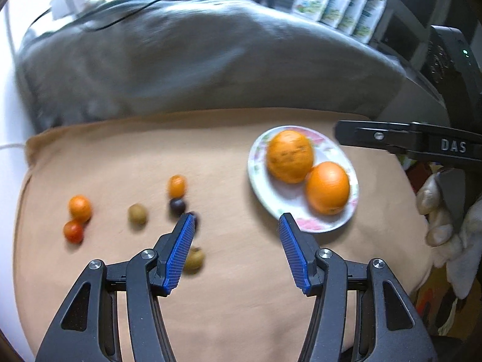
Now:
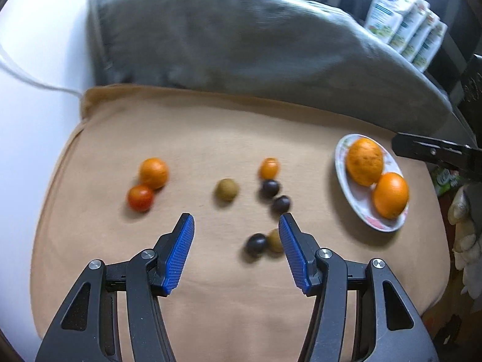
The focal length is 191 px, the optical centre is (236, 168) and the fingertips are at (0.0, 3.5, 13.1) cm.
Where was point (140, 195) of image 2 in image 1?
[71, 230]
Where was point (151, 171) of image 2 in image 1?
[75, 208]
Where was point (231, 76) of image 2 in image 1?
[135, 100]
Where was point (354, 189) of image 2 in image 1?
[283, 188]
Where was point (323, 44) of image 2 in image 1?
[218, 40]
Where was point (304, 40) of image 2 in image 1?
[196, 43]
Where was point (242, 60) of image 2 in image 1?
[140, 82]
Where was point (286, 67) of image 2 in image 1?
[183, 77]
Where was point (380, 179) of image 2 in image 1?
[311, 172]
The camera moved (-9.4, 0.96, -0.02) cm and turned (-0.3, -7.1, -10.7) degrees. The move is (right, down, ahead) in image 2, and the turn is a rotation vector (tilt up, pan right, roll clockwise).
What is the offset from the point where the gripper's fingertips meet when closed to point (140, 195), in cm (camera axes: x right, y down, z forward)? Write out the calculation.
Match in image 1: (71, 230)
Lens distortion: too large to triangulate
Estimated depth ≈ 18.9 cm
Right of the camera ≈ -10.5 cm
Down from the camera ≈ 2.9 cm
Offset = (right, down, depth) - fingertips = (-10.5, 2.9, 18.9) - (0.0, 3.5, 13.1) = (-10.5, -0.6, 5.8) cm
Between the fingers? no
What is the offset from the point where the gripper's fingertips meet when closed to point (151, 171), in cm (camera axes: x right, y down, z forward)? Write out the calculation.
Match in image 1: (75, 208)
Lens distortion: too large to triangulate
Estimated depth ≈ 20.0 cm
Right of the camera ≈ -9.7 cm
Down from the camera ≈ 0.4 cm
Offset = (right, down, depth) - fingertips = (-9.7, 0.4, 20.0) - (0.0, 3.5, 13.1) = (-9.7, -3.1, 6.9) cm
Between the fingers? no
